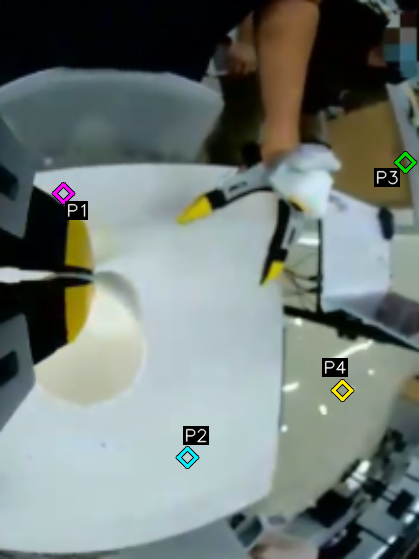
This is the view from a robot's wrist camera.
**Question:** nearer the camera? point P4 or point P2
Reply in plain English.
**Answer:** Point P2, by the look of it.

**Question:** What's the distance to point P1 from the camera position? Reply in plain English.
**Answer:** Looks like 0.39 m.

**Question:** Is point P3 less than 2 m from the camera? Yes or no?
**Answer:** yes

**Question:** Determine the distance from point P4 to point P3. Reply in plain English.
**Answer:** 2.42 m

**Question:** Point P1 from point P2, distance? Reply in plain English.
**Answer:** Around 0.69 m, point to point.

